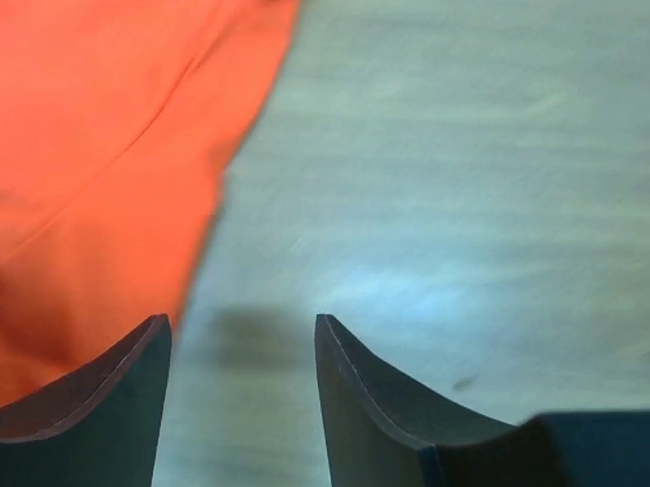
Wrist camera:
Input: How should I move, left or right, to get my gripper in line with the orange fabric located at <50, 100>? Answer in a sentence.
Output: The side of the gripper that the orange fabric located at <50, 100> is on is the left.
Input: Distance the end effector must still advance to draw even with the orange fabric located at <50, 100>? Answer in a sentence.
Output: Only counting the approach direction, the orange fabric located at <50, 100> is forward of the fingertip plane by 11.0 cm.
